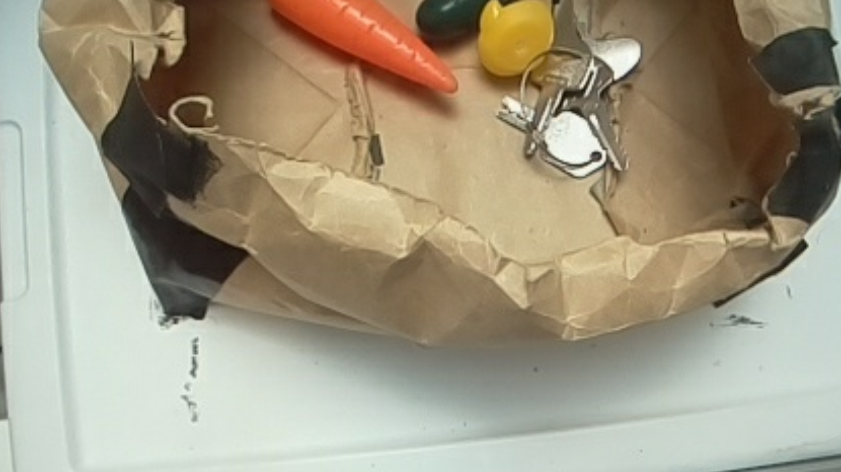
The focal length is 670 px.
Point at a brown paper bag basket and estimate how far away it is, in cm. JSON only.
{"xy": [412, 246], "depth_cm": 19.0}
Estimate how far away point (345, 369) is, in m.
0.299
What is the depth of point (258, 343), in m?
0.301
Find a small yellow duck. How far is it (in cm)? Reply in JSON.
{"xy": [517, 35], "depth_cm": 28.1}
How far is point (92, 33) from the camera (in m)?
0.207
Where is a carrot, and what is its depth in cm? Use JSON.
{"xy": [357, 17], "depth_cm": 28.4}
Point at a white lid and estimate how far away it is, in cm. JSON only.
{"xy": [471, 398], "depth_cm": 29.7}
